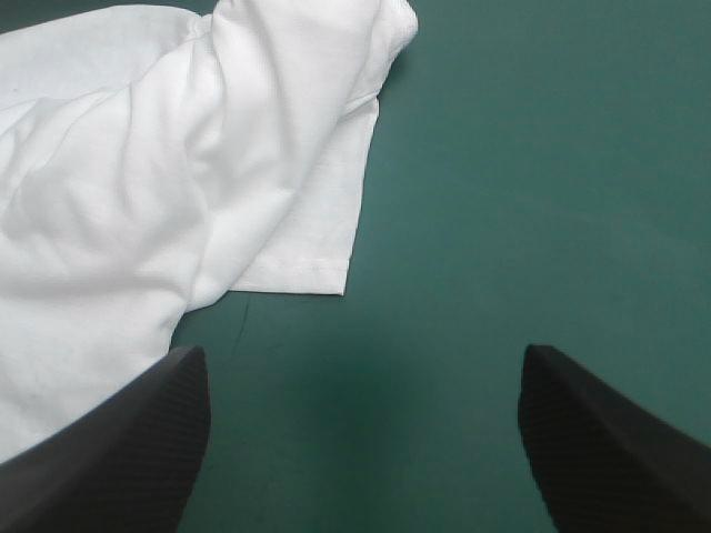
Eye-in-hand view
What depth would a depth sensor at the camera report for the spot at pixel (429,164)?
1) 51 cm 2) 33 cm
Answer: 2
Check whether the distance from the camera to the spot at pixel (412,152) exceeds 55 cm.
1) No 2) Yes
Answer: 1
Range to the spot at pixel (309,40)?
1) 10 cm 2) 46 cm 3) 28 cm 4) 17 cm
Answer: 3
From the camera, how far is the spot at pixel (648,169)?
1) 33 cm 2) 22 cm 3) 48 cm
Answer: 1
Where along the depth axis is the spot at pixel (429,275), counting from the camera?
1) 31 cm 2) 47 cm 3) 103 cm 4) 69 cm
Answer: 1
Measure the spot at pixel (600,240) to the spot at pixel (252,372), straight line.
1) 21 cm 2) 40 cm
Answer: 1
